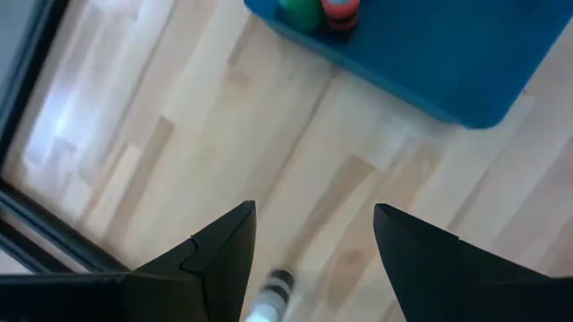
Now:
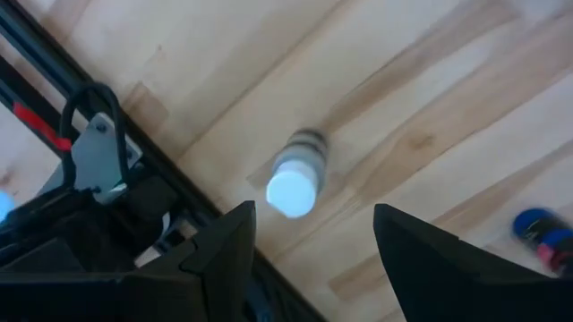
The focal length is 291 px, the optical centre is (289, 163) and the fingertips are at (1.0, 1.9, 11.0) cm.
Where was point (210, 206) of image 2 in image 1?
out of view
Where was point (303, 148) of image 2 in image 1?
[269, 291]
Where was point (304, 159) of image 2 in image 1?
[268, 302]
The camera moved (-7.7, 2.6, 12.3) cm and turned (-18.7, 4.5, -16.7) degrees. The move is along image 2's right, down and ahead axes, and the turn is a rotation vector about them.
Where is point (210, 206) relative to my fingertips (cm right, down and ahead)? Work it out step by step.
In image 1: out of view, so can't triangulate
Depth by eye ~ 27.5 cm
Right of the camera = (x - centre x) * depth / focal length = (210 - 289) * 27.5 / 291 = -7.5 cm
Down from the camera = (y - centre y) * depth / focal length = (206 - 163) * 27.5 / 291 = 4.1 cm
Offset = (right, down, depth) - fingertips = (-7.5, 4.1, 27.5) - (1.0, 1.9, 11.0) = (-8.5, 2.2, 16.5) cm
Would closing now pinch that exact spot? no
